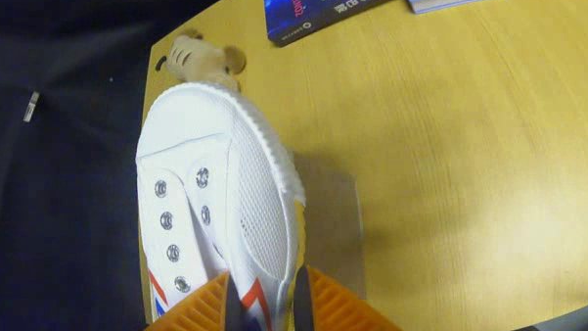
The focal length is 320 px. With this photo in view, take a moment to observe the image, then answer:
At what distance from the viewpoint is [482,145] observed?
1.083 feet

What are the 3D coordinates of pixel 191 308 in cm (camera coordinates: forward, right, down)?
(10.5, -3.7, 6.2)

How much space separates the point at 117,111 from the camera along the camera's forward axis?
1.034 meters

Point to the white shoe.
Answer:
(214, 194)

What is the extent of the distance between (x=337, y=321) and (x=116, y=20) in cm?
97.7

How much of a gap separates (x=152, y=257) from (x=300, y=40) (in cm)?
46.9

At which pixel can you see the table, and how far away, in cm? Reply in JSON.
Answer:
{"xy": [519, 155], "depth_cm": 30.3}

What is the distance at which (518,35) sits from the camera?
1.034 ft

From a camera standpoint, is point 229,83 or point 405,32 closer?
point 405,32

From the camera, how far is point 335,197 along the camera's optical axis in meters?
0.333

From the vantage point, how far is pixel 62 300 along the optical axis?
0.761 meters

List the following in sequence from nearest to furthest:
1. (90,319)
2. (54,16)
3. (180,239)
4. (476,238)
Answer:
(180,239) < (476,238) < (54,16) < (90,319)

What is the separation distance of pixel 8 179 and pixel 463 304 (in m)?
1.183

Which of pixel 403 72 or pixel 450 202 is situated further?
pixel 403 72

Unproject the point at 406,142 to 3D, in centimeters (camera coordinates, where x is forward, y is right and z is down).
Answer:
(38.4, 14.1, -3.1)

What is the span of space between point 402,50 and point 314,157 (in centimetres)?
21.5

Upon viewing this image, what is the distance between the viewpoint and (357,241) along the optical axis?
1.219 feet

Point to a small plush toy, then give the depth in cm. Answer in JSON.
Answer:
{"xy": [203, 60], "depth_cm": 54.3}

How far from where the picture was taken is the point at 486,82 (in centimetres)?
33.6

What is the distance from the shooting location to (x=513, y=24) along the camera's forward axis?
32.0 centimetres
